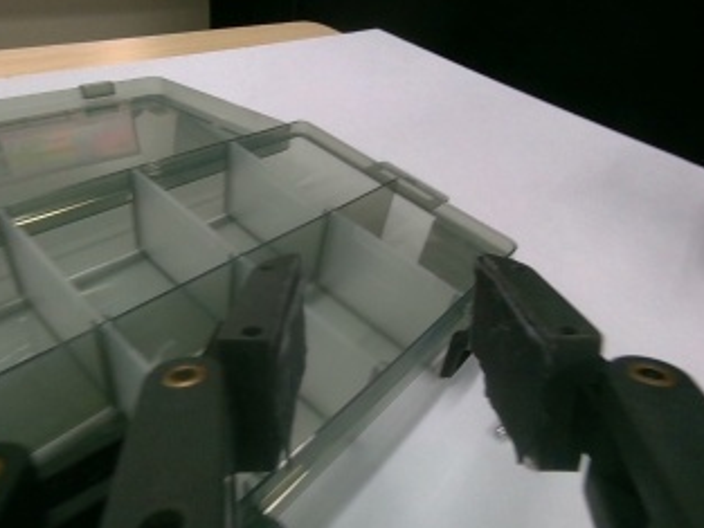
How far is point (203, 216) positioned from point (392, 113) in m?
0.210

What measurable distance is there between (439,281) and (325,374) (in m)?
0.052

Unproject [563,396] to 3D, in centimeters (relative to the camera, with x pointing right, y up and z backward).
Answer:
(3.1, -1.9, -7.1)

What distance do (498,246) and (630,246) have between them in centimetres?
15.1

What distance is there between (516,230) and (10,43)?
4.872ft

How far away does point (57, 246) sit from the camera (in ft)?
0.594

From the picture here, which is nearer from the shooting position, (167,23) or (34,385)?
(34,385)

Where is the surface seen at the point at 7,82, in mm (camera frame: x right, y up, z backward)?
(-219, 116, -301)

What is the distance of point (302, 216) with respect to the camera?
20.6 centimetres

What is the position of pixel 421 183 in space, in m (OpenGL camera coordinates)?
(0.034, 0.040, -0.239)

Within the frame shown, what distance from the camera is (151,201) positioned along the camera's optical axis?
18.5cm

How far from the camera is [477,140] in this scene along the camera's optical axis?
38.3 cm

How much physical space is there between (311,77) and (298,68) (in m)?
0.022

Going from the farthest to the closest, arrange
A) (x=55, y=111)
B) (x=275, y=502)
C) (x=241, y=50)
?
(x=241, y=50) → (x=55, y=111) → (x=275, y=502)

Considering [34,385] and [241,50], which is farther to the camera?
[241,50]

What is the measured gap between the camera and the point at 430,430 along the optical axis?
0.174m

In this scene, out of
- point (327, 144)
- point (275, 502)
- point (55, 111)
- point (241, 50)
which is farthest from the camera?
point (241, 50)

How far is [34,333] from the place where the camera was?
6.58 inches

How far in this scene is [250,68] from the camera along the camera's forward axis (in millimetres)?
400

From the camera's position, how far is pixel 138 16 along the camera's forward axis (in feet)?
4.789

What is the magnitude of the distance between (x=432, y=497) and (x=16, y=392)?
0.123 metres

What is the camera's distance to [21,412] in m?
0.123
